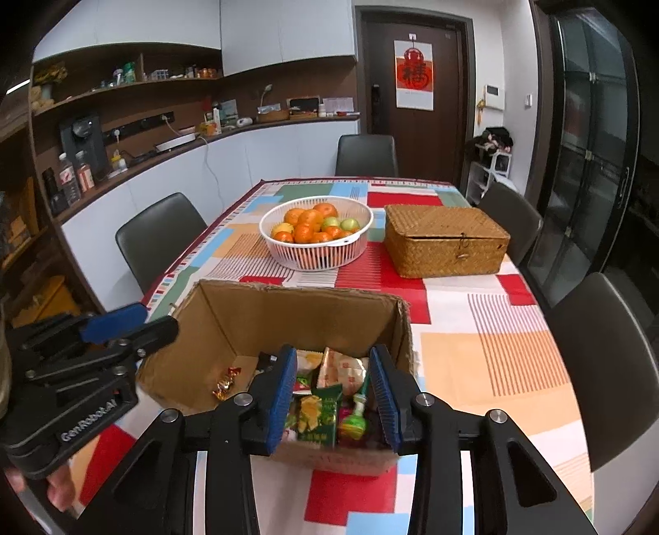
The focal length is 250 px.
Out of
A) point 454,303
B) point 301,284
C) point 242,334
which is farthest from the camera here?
point 301,284

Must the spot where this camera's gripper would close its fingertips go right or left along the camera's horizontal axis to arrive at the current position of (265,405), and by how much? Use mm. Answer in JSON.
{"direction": "left", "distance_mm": 25}

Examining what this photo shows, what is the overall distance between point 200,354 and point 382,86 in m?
2.314

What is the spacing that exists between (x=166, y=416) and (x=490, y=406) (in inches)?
14.14

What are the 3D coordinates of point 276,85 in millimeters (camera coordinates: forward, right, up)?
(1581, -461, 1630)

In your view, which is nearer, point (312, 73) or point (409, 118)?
point (312, 73)

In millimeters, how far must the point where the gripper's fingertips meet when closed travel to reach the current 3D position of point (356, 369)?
150

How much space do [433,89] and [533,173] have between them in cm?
111.4

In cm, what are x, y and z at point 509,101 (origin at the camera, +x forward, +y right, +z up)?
(126.5, 141.7, 146.4)

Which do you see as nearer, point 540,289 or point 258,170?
point 540,289

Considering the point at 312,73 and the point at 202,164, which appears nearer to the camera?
the point at 202,164

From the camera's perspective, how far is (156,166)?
914mm

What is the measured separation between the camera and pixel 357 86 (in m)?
1.545

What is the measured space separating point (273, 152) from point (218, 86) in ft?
3.112

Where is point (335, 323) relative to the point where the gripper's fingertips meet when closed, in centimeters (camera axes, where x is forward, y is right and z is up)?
(14.0, 0.1, -0.6)

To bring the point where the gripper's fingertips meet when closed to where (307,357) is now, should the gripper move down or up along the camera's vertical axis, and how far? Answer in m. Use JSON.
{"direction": "down", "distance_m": 0.049}

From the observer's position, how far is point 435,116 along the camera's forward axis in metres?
1.740

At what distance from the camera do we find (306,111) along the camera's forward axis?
1663 mm

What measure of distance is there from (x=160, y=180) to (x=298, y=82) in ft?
4.555

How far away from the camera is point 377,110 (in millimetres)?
1805

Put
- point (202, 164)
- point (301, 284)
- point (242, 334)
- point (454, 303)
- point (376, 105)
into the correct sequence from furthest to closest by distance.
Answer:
point (376, 105), point (202, 164), point (301, 284), point (454, 303), point (242, 334)

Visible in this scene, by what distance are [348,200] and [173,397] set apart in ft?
1.890

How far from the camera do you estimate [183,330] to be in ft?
0.779

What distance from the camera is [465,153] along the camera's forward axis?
177.3 centimetres

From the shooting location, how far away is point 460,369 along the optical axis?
320 mm

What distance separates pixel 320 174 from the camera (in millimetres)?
1805

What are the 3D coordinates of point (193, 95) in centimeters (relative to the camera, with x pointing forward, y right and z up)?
(141.0, -113.7, 153.5)
